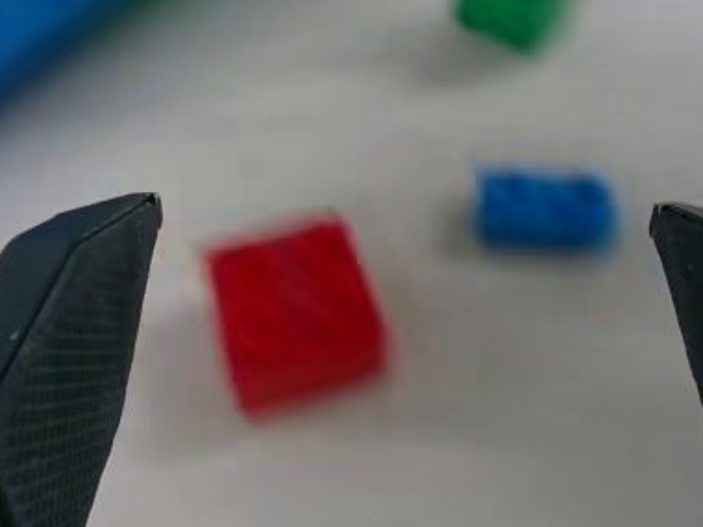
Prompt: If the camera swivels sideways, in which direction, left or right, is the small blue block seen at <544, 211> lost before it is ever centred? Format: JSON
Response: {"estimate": "left"}

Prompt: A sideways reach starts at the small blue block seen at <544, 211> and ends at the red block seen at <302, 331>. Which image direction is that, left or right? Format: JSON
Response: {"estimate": "left"}

